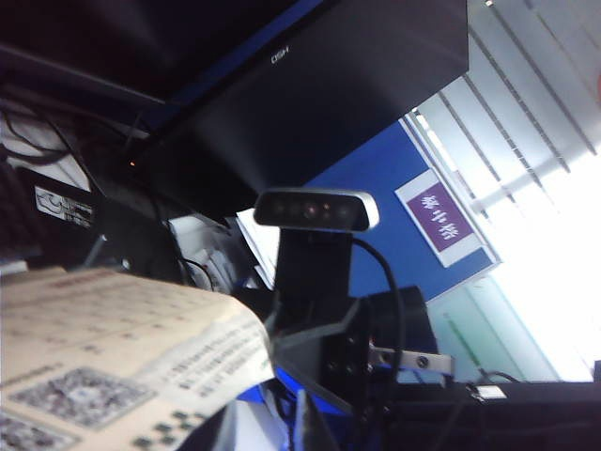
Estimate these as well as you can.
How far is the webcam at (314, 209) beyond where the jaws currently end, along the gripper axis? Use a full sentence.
The fingertips would draw level with the webcam at (314, 209) after a forward move of 171 mm.
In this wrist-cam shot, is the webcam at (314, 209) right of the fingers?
yes
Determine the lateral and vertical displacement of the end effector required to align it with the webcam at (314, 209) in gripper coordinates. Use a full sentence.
The gripper should go 11 mm to the right and 38 mm down.
